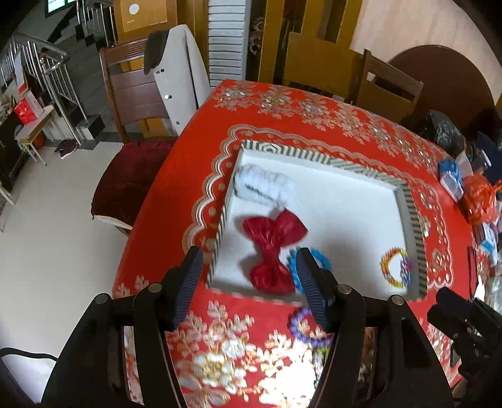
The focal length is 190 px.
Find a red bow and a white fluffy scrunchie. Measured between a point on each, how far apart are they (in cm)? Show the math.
Red bow: pixel (273, 248), depth ≈ 22.9 cm
White fluffy scrunchie: pixel (264, 185), depth ≈ 25.5 cm
Difference in the image plane ≈ 7.9 cm
Depth difference = 25.5 - 22.9 = 2.6 cm
Distance = √(difference in the image plane² + depth difference²) = √(7.9² + 2.6²) = 8.3 cm
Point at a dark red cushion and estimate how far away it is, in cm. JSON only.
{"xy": [125, 185], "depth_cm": 65.1}
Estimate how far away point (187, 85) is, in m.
0.63
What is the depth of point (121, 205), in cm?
60.7
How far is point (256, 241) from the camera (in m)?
0.23
